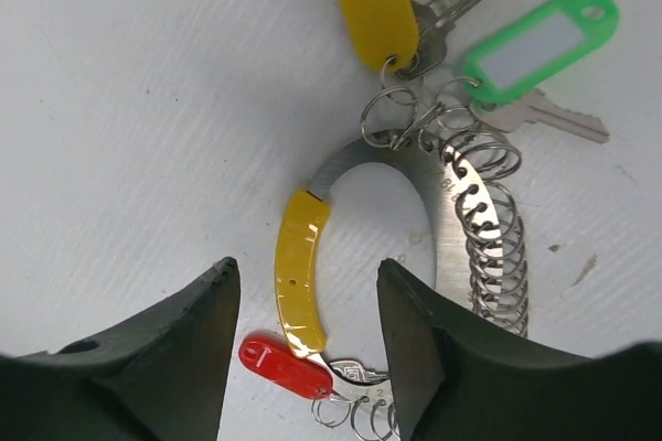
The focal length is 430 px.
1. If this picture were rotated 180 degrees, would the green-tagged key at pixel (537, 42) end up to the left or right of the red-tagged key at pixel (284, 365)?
Left
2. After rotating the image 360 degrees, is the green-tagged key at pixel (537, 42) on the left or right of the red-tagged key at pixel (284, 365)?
Right
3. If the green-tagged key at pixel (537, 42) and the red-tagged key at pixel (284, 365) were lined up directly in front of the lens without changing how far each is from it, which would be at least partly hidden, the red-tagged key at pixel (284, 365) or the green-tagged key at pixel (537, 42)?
The red-tagged key
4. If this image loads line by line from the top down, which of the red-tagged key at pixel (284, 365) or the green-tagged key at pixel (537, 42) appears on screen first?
The green-tagged key
